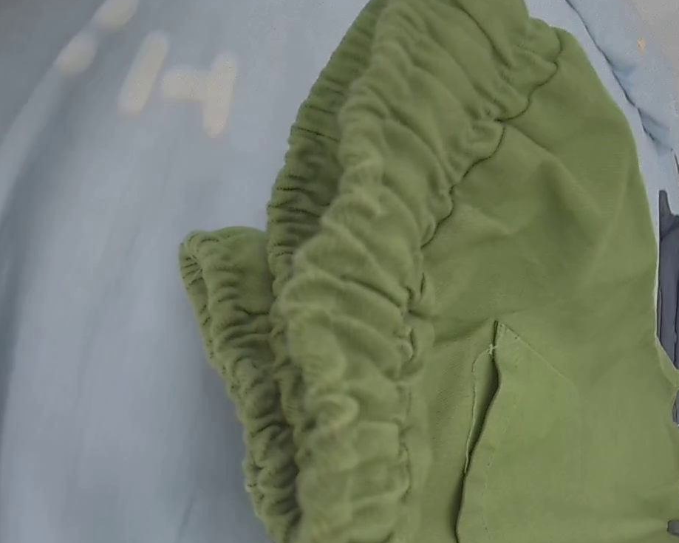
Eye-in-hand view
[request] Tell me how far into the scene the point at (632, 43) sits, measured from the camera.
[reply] I'd estimate 19.9 in.
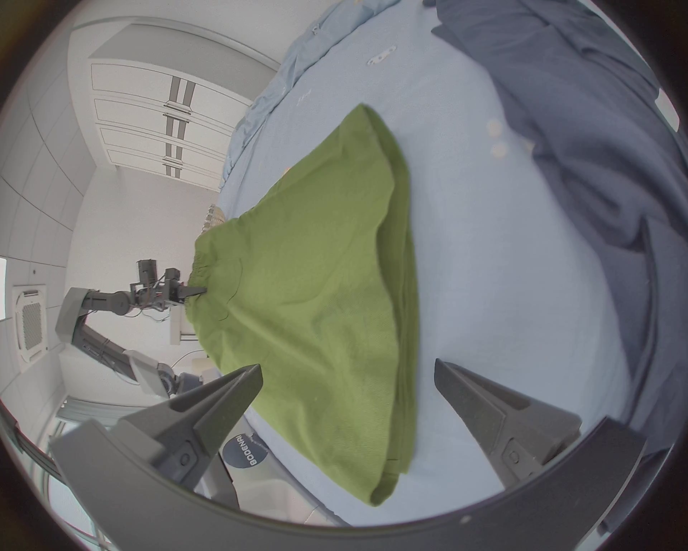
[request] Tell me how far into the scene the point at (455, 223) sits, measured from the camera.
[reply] I'd estimate 3.6 in.
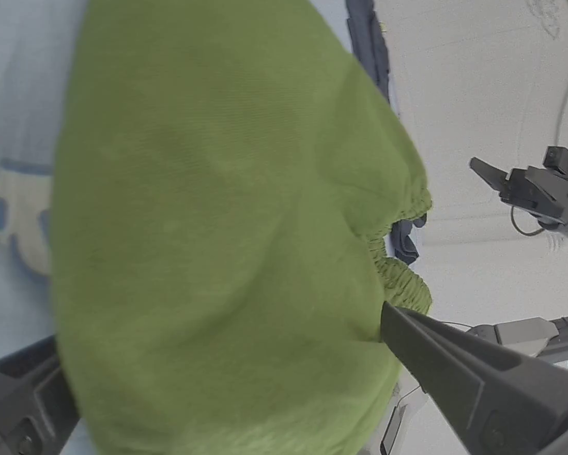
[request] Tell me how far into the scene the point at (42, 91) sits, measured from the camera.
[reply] I'd estimate 2.2 in.
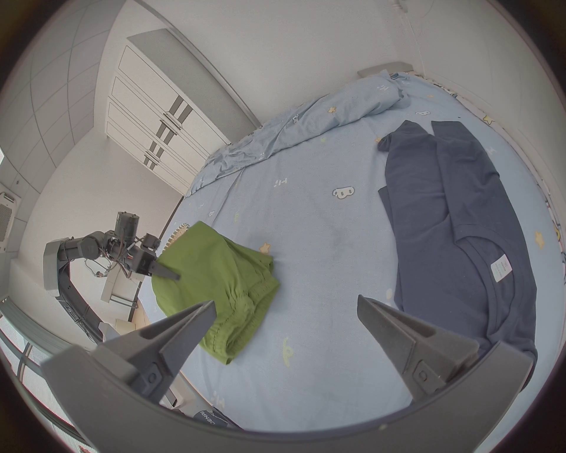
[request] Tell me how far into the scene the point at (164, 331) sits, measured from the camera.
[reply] I'd estimate 1.9 in.
